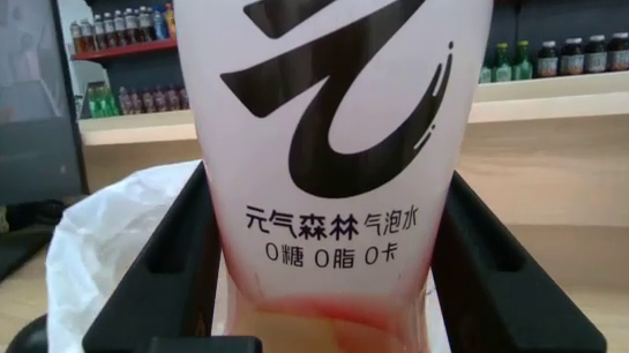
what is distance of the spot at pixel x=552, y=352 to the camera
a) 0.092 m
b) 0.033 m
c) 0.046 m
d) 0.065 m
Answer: d) 0.065 m
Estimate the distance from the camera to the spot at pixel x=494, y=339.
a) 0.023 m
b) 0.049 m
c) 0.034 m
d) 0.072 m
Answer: d) 0.072 m
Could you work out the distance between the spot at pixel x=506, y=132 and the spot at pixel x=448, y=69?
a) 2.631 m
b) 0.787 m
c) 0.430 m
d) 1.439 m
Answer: c) 0.430 m
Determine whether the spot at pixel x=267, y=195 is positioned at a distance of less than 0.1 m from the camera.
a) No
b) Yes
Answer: b) Yes
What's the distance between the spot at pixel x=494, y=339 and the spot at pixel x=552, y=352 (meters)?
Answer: 0.009 m
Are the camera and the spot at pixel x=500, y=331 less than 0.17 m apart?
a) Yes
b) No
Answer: a) Yes
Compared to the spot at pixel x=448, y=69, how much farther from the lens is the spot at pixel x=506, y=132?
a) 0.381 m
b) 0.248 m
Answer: a) 0.381 m
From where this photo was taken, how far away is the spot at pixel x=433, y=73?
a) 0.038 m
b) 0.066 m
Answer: b) 0.066 m
